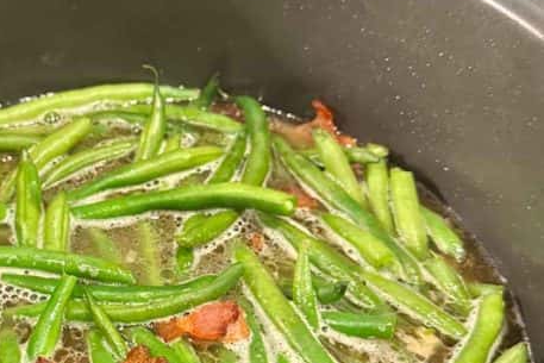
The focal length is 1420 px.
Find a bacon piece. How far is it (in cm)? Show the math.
Position in the image: (207, 324)
Opposite edges: (155, 330), (244, 319)
Apparent size = sqrt((244 - 155)^2 + (330 - 319)^2) = 90 px
True size: about 3.3 cm
Depth = focal length * true size / apparent size = 1420 * 3.3 / 90 = 52.1 cm
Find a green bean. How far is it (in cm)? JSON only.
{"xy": [66, 102], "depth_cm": 62.4}
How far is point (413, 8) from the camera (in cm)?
56.0
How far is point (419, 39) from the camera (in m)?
0.565
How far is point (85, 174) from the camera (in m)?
0.606
